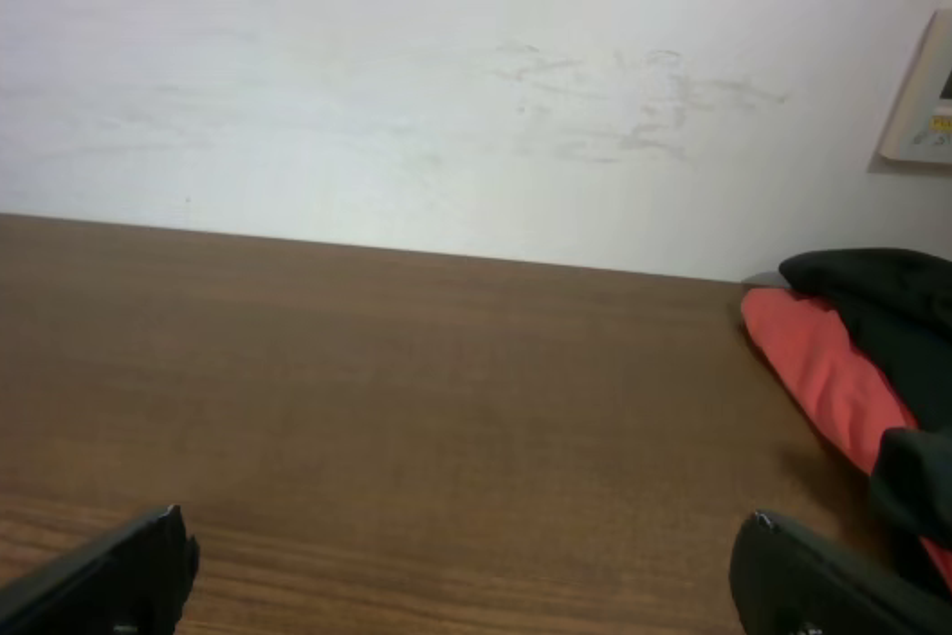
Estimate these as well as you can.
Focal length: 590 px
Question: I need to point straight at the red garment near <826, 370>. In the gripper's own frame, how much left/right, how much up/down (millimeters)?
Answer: 270 millimeters to the right / 141 millimeters down

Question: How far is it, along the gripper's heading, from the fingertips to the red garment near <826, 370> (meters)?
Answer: about 0.310 meters

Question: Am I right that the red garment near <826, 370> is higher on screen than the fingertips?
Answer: yes

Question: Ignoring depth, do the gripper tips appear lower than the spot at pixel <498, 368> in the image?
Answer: yes

